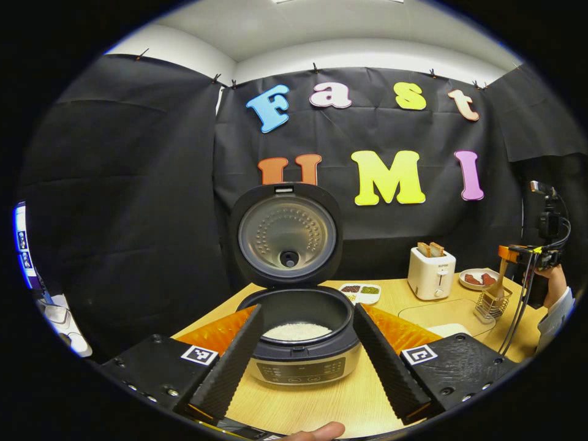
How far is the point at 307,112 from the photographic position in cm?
90.7

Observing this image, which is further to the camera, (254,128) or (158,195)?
(254,128)

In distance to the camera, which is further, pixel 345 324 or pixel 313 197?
pixel 313 197

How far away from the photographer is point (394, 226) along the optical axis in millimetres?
829

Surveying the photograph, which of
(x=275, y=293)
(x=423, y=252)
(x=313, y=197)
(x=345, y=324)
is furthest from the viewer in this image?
(x=423, y=252)

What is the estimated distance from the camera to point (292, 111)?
92.3 centimetres

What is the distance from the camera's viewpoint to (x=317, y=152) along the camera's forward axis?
2.971 ft

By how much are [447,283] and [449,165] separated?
0.699 metres

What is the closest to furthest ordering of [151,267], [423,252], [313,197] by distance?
[313,197]
[423,252]
[151,267]

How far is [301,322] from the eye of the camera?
1.314ft

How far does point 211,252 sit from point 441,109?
158.4cm

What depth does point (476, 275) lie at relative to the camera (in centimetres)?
51.2

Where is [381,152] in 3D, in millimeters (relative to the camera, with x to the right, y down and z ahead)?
(423, -384, 842)

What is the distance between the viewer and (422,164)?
786mm

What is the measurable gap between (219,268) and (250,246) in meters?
0.688

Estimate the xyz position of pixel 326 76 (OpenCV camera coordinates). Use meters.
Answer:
(0.161, -1.004, 0.867)

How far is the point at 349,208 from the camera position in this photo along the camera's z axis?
2.887 feet

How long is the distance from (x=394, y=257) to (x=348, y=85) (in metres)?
1.119

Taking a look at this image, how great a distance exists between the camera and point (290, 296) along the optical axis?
15.50 inches

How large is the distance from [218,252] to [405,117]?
130.5cm

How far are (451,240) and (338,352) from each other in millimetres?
921

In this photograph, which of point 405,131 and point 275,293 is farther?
point 405,131

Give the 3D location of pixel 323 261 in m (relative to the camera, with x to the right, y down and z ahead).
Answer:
(0.060, 0.096, 0.391)
